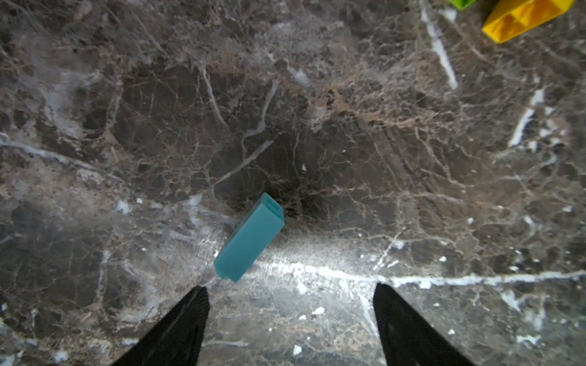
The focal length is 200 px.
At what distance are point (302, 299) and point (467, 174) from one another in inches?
5.38

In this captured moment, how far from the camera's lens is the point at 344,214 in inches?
5.36

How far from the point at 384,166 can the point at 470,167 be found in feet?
0.195

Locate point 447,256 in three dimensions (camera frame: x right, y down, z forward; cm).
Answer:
(11.1, 5.2, 14.3)

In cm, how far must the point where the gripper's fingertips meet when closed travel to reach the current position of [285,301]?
5.3

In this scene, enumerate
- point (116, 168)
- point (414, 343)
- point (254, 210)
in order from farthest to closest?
1. point (116, 168)
2. point (254, 210)
3. point (414, 343)

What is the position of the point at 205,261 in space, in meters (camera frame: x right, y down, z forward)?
(-0.054, 0.051, 0.134)

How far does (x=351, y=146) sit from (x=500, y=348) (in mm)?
183

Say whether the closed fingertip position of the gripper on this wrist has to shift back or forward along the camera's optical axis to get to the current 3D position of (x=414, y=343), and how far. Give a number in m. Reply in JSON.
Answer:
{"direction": "back", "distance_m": 0.029}

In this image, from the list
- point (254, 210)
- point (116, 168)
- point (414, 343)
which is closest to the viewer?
point (414, 343)

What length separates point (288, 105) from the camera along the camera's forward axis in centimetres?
12.7

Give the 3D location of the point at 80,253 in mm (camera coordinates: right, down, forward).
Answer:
(-131, 45, 130)

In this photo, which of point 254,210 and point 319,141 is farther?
point 319,141

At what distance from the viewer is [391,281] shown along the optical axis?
14.3 centimetres

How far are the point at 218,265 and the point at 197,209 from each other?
0.138 feet

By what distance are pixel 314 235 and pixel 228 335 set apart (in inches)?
3.44

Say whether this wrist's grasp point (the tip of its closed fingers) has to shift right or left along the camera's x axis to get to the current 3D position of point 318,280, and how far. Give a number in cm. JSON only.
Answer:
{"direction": "right", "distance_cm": 2.1}

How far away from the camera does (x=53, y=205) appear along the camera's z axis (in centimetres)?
12.6

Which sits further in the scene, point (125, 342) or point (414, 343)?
point (125, 342)

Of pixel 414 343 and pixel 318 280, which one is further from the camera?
pixel 318 280

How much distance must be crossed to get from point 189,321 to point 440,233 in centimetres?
15.6

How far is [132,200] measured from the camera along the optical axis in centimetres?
12.8

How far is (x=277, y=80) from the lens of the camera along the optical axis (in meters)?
0.126

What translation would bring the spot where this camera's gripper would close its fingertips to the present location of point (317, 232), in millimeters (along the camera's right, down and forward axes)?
(20, -16, 41)

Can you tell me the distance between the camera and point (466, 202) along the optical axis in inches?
5.50

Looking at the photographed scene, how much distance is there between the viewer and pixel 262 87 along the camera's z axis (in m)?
0.125

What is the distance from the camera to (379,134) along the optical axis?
0.132m
